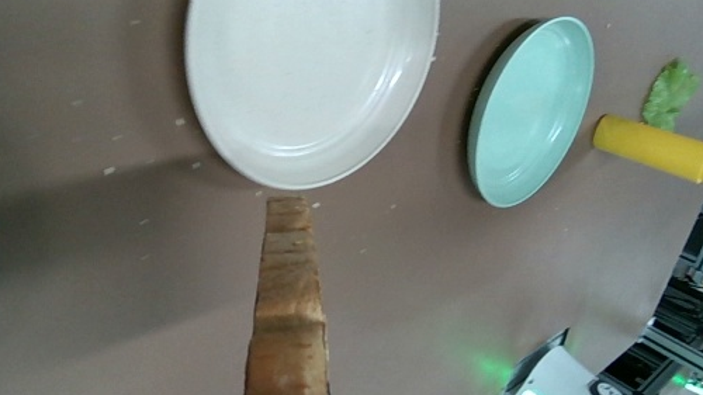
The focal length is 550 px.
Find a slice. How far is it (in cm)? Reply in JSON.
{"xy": [291, 326], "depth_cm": 13.0}
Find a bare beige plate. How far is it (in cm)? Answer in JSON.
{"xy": [310, 21], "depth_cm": 35.4}
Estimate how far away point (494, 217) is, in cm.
65.0
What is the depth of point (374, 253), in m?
0.52
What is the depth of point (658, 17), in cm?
72.8
